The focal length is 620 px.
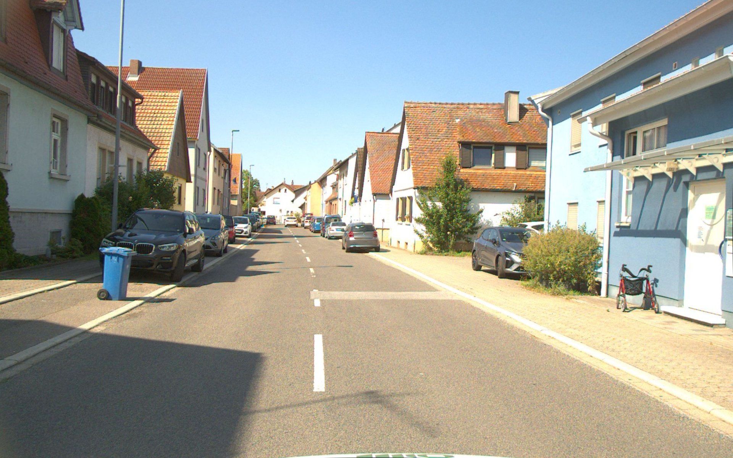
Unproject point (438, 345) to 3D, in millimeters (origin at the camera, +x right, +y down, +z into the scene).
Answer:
(845, 1482, 7963)

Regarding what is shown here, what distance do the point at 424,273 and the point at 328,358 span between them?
11.5 meters

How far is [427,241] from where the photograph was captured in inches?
1200

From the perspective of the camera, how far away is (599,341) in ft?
26.7

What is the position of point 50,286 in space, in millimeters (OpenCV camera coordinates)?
(-6570, 1200, 12580)

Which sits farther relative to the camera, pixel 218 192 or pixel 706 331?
pixel 218 192

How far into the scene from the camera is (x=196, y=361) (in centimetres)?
694

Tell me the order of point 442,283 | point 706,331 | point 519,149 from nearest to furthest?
point 706,331 → point 442,283 → point 519,149

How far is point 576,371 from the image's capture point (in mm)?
6703

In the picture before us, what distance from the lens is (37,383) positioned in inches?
234

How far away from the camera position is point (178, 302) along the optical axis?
11.9 m

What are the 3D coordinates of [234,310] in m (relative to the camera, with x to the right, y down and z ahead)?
(-2.45, 1.45, 10.97)

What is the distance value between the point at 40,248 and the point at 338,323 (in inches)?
479

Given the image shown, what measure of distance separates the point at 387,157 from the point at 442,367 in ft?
131

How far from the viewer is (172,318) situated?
1003 centimetres

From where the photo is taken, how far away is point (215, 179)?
193 feet

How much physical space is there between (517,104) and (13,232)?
25259mm

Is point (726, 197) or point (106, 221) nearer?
point (726, 197)

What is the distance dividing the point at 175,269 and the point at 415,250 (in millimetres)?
17546

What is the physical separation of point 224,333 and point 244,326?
80cm

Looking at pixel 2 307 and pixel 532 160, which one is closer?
pixel 2 307

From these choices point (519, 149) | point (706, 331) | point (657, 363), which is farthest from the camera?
point (519, 149)

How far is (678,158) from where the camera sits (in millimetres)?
10883
